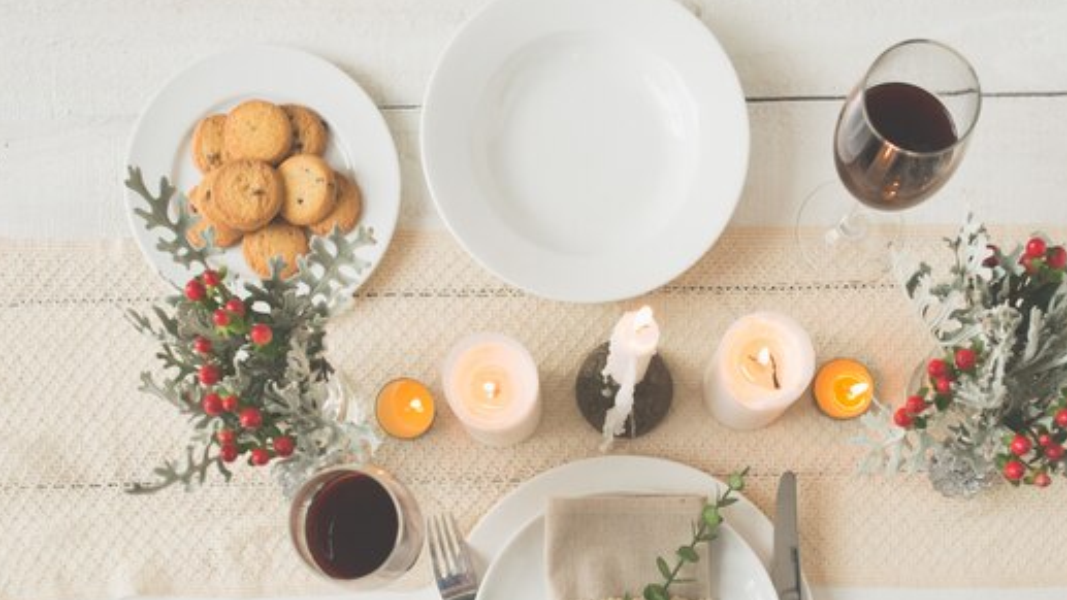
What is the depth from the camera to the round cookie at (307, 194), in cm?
85.3
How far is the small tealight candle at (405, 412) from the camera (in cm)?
87.9
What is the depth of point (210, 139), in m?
0.875
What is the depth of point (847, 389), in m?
0.885
